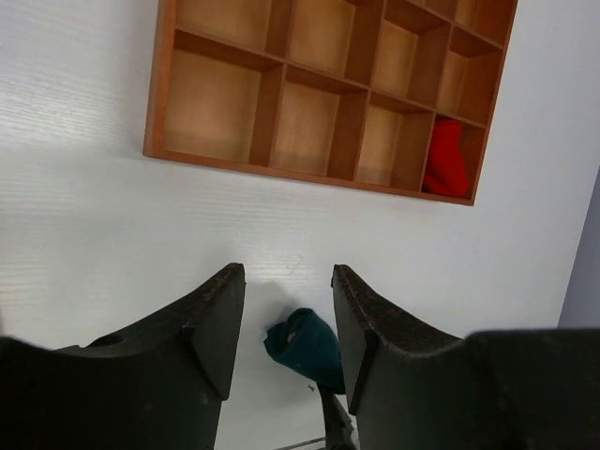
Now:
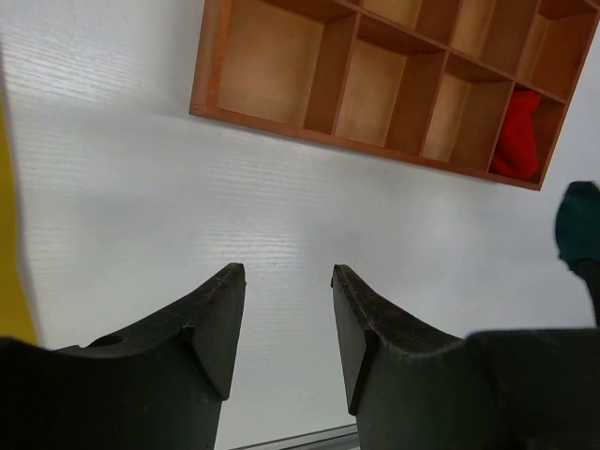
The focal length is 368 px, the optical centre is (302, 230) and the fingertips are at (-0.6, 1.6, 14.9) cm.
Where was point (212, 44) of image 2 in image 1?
[156, 97]
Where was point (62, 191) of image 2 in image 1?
[29, 228]
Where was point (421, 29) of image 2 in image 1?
[349, 72]
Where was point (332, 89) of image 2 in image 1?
[268, 129]
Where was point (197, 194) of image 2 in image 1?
[155, 225]
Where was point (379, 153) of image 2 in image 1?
[320, 181]
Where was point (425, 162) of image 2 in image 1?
[363, 186]
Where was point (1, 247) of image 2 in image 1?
out of view
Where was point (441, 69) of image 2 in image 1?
[365, 106]
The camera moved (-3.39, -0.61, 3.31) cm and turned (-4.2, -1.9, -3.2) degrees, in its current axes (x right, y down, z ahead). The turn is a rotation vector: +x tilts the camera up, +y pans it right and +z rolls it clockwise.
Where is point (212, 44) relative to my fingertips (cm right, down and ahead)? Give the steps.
In image 1: (156, 97)
Lens distortion: small
Without the rotation = (156, 97) rotated by (4.2, 1.9, 3.2) degrees = (174, 60)
Shift in x = 174 - 212 = -38 px
Pixels from centre = 174 - 302 = -128 px
Depth = (focal length * move right - pixels from centre * move ahead) / shift = (368 * (-3.39) - (-128) * 3.31) / (-38) = (-1247.52 - (-423.68)) / (-38) = -823.84 / (-38) = 21.7 cm
Right of the camera = (x - centre x) * depth / focal length = (212 - 302) * 21.7 / 368 = -5.3 cm
Down from the camera = (y - centre y) * depth / focal length = (44 - 230) * 21.7 / 368 = -11.0 cm
Offset = (right, down, depth) - fingertips = (-5.3, -11.0, 21.7) - (-0.6, 1.6, 14.9) = (-4.7, -12.6, 6.8) cm
Between the fingers? no
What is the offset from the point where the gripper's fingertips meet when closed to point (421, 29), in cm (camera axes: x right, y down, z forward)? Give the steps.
In image 1: (349, 72)
Lens distortion: small
Without the rotation = (349, 72) rotated by (4.2, 1.9, 3.2) degrees = (373, 41)
Shift in x = 373 - 421 = -48 px
Pixels from centre = 373 - 302 = 71 px
Depth = (focal length * move right - pixels from centre * move ahead) / shift = (368 * (-3.39) - 71 * 3.31) / (-48) = (-1247.52 - 235.01) / (-48) = -1482.53 / (-48) = 30.9 cm
Right of the camera ~ 10.1 cm
Down from the camera ~ -17.1 cm
Offset = (right, down, depth) - fingertips = (10.1, -17.1, 30.9) - (-0.6, 1.6, 14.9) = (10.7, -18.7, 16.0) cm
Between the fingers? no
